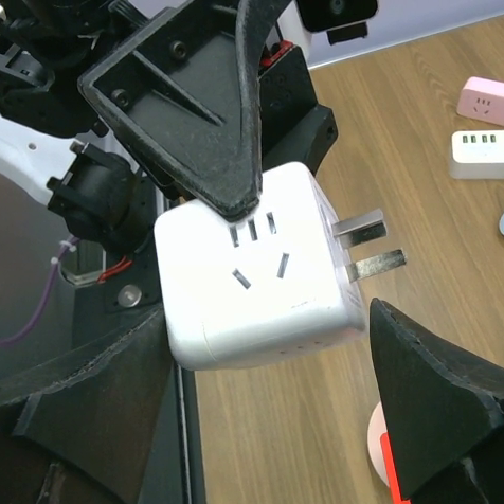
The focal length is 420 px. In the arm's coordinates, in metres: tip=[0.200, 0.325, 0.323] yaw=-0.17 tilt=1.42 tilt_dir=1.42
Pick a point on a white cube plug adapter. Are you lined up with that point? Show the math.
White cube plug adapter: at (259, 290)
Where the gripper would land if lowered vertically: (330, 434)
Offset right in the picture ≈ 0.001 m
Offset up in the picture ≈ -0.004 m
Picture right, in the arm's axes = (cos(yaw), sin(yaw)) = (cos(-0.17), sin(-0.17)) = (0.986, -0.169)
Picture up, in the arm's axes = (-sin(yaw), cos(yaw)) = (0.169, 0.986)
Move = offset right * picture right + offset up * picture up = 0.001 * (0.986, -0.169) + (-0.004) * (0.169, 0.986) = (0.000, -0.004) m
Target = tip + move = (0.200, 0.325) + (0.000, -0.004) = (0.200, 0.321) m
Distance to move = sqrt(0.000^2 + (-0.004)^2) = 0.004 m
Lined up (within 0.02 m)? 0.004 < 0.02, so yes
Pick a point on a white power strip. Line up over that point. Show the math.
White power strip: at (483, 154)
Where the gripper would land if lowered vertically: (330, 434)
Offset right in the picture ≈ 0.199 m
Offset up in the picture ≈ 0.289 m
Picture right, in the arm's axes = (cos(yaw), sin(yaw)) = (cos(-0.17), sin(-0.17)) = (0.986, -0.169)
Picture up, in the arm's axes = (-sin(yaw), cos(yaw)) = (0.169, 0.986)
Move = offset right * picture right + offset up * picture up = 0.199 * (0.986, -0.169) + 0.289 * (0.169, 0.986) = (0.245, 0.251) m
Target = tip + move = (0.200, 0.325) + (0.245, 0.251) = (0.445, 0.576) m
Distance to move = sqrt(0.245^2 + 0.251^2) = 0.351 m
Lined up already (within 0.02 m)? 0.351 >= 0.02, so no
